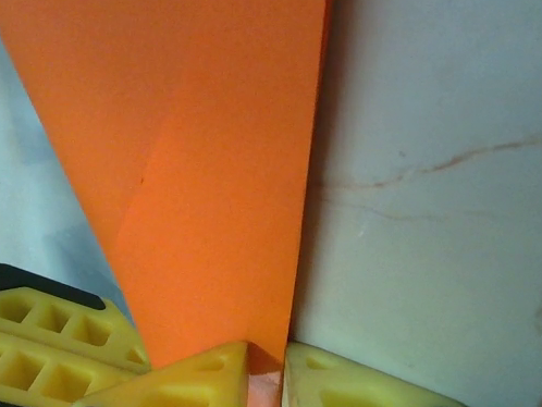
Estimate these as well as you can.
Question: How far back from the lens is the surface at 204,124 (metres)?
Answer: about 0.075 m

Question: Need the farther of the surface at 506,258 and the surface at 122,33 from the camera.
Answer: the surface at 122,33

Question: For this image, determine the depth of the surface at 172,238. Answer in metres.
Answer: about 0.090 m

